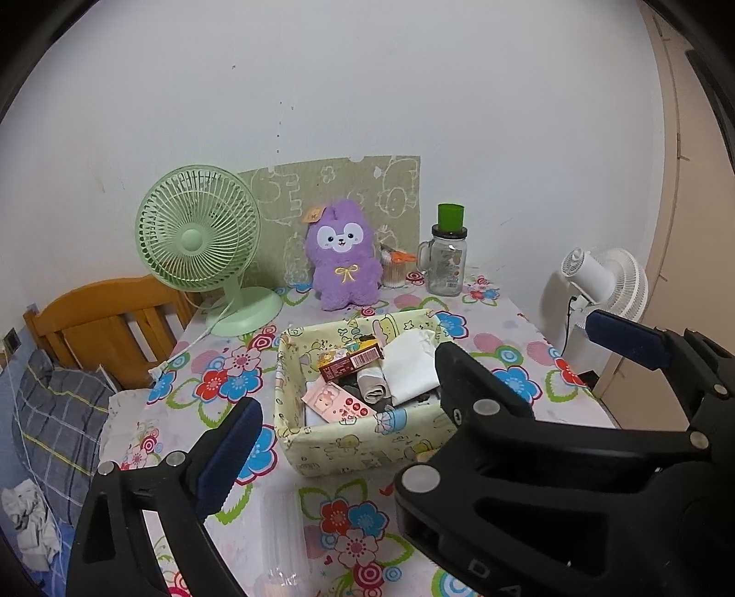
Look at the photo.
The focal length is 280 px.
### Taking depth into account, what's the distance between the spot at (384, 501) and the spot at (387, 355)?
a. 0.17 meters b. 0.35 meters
a.

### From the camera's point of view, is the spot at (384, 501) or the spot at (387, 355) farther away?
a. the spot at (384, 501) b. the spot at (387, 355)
b.

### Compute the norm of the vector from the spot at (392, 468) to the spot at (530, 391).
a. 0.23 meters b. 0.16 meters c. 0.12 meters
a.

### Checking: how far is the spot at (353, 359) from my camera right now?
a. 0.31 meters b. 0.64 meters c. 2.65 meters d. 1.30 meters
a.

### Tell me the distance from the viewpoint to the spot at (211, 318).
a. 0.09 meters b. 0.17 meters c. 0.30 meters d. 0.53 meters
d.

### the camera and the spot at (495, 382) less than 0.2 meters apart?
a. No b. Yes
b.

